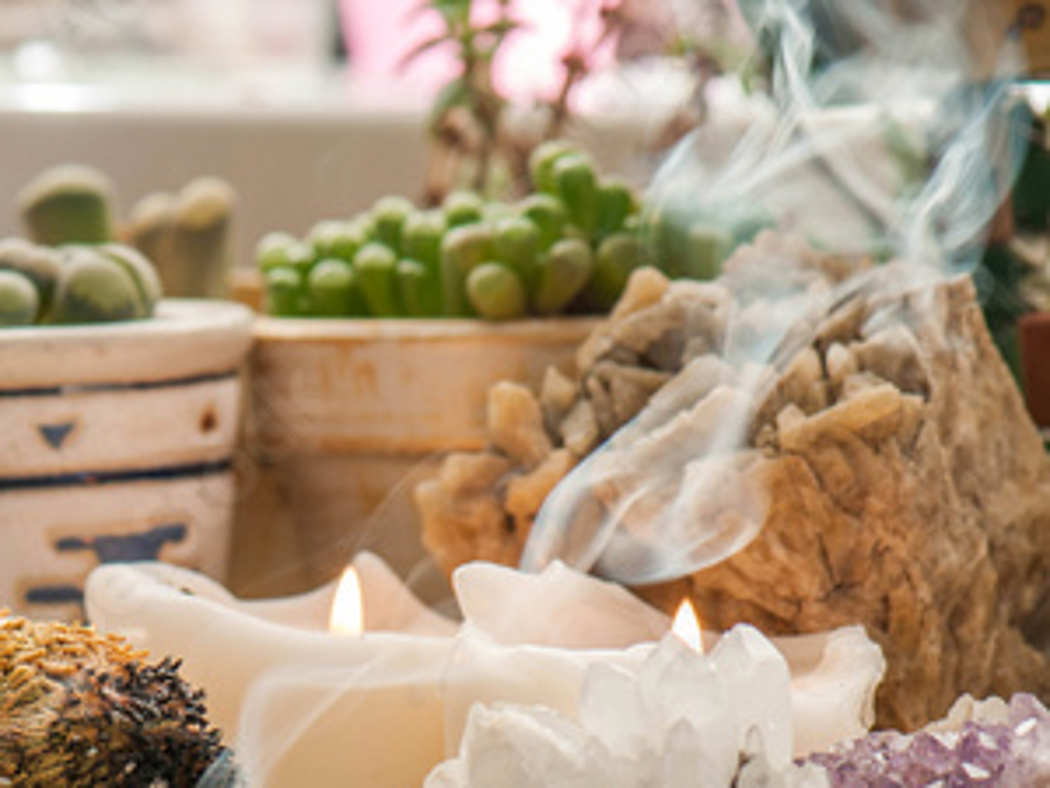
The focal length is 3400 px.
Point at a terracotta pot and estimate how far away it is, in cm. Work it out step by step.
Location: (369, 432)
Endpoints: (232, 569), (596, 320)
Apparent size = √((596 - 232)² + (569 - 320)²) = 441 px
Actual size ≈ 10.6 cm
Distance = focal length × actual size / apparent size = 3400 × 10.6 / 441 = 81.7 cm
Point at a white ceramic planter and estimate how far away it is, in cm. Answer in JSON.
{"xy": [5, 450], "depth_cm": 78.1}
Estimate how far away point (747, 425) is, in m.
0.715
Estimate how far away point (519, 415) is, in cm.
74.6
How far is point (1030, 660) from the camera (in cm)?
73.6
